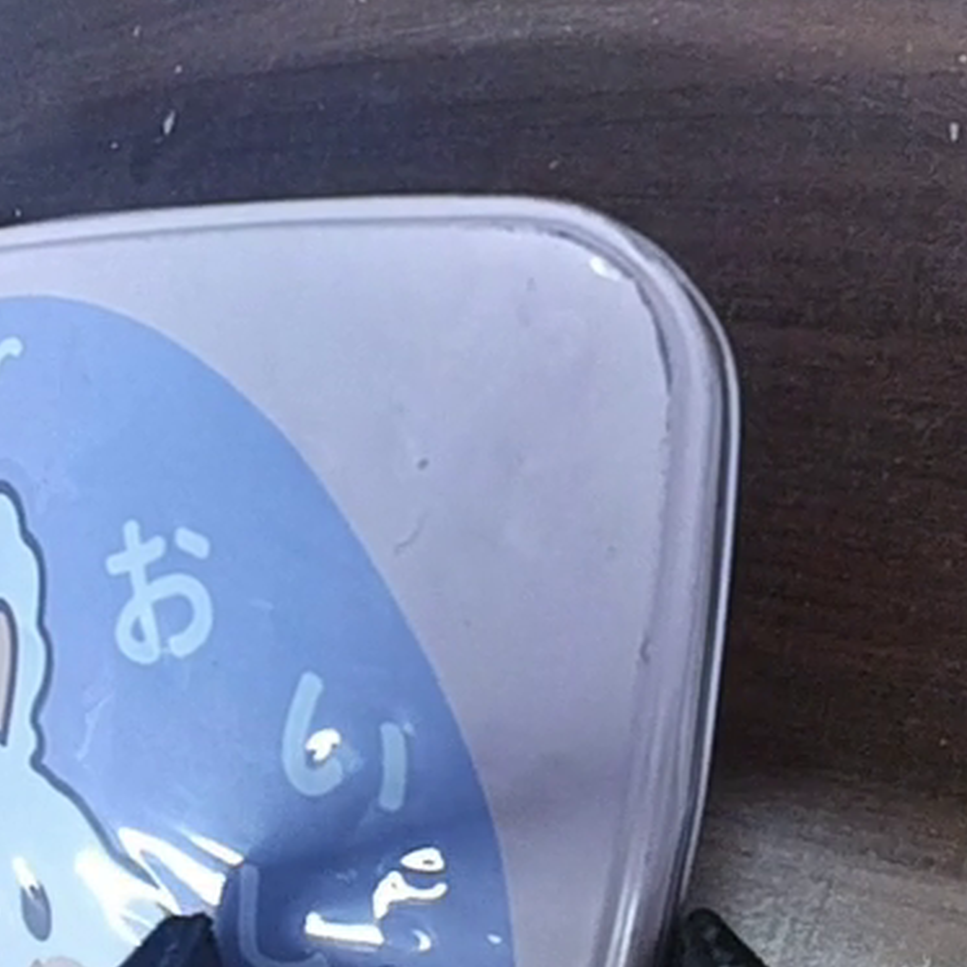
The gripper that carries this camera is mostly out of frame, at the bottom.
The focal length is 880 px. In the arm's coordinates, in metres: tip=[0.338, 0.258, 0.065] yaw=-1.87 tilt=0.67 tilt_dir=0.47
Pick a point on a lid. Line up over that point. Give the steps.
Lid: pixel (244, 566)
Where the gripper would land: (437, 959)
Error right in the picture ~ -0.015 m
Error up in the picture ~ 0.047 m
Picture right, in the arm's axes = (cos(yaw), sin(yaw)) = (cos(-1.87), sin(-1.87)) = (-0.295, -0.956)
Picture up, in the arm's axes = (-sin(yaw), cos(yaw)) = (0.956, -0.295)
Move = error right * picture right + error up * picture up = -0.015 * (-0.295, -0.956) + 0.047 * (0.956, -0.295) = (0.049, 0.000) m
New position = tip + move = (0.338, 0.258) + (0.049, 0.000) = (0.387, 0.258) m
Distance to move = sqrt(0.049**2 + 0.000**2) = 0.049 m
Lined up already (within 0.02 m)? 0.049 >= 0.02, so no
